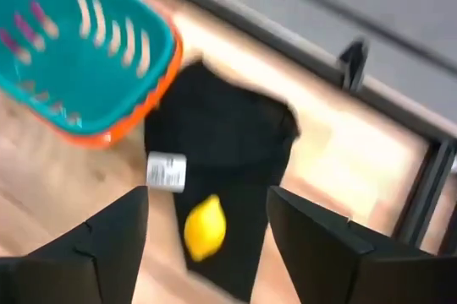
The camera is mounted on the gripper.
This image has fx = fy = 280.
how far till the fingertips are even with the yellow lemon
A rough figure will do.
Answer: 160 mm
